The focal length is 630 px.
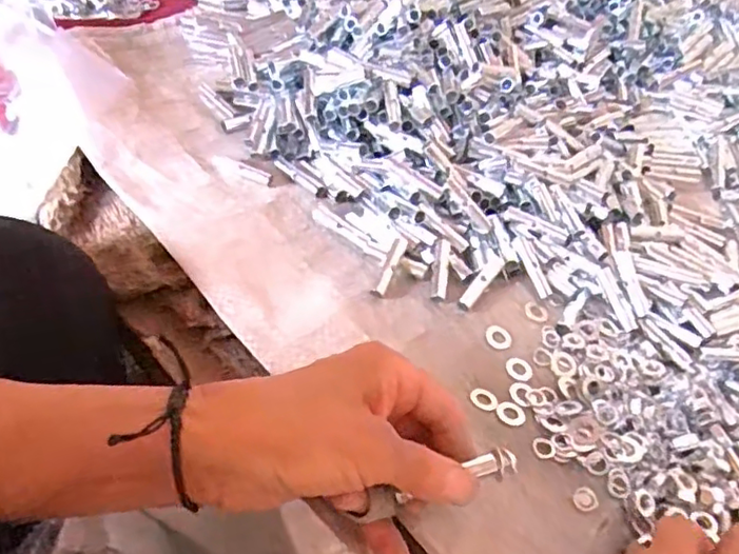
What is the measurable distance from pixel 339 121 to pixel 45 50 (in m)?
0.204

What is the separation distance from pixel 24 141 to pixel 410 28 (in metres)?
0.315

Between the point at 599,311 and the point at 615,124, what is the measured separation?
0.215m

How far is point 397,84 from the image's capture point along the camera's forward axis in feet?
1.523

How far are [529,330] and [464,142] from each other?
0.145 m

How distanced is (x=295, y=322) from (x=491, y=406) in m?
0.119

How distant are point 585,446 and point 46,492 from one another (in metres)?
0.255

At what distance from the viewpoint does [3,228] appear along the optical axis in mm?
320

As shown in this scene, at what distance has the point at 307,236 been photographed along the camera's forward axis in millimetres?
411

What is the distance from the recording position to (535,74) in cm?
53.6

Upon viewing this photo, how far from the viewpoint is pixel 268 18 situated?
0.525 meters

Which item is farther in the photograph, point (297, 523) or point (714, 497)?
point (714, 497)

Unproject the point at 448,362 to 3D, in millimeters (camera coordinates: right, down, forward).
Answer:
(45, 49, 363)

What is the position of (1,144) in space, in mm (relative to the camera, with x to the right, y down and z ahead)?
(-293, -105, 491)

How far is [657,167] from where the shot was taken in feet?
1.699

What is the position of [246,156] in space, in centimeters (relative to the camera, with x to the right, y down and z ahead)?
(-9.0, -8.8, 45.2)

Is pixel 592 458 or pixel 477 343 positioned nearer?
pixel 592 458

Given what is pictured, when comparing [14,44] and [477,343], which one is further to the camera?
[14,44]

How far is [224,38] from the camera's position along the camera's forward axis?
0.530 metres

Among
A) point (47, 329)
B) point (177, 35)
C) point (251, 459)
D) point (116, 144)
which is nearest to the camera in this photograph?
point (251, 459)

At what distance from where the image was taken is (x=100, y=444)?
0.228m

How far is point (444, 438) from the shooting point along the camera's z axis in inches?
11.19

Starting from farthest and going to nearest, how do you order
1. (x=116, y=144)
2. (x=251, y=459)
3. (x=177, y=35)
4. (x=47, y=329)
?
(x=177, y=35) > (x=116, y=144) > (x=47, y=329) > (x=251, y=459)
